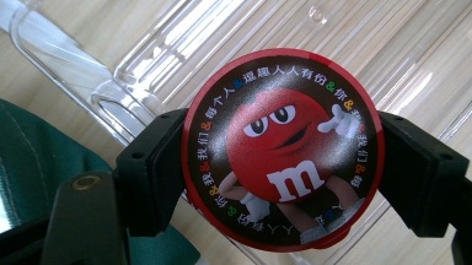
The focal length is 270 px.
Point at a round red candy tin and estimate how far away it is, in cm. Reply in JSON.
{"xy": [283, 145], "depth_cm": 7.2}
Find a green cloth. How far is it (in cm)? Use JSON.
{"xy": [44, 158], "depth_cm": 12.5}
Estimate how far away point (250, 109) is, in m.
0.072
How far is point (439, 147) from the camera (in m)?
0.071
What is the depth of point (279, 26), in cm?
18.6
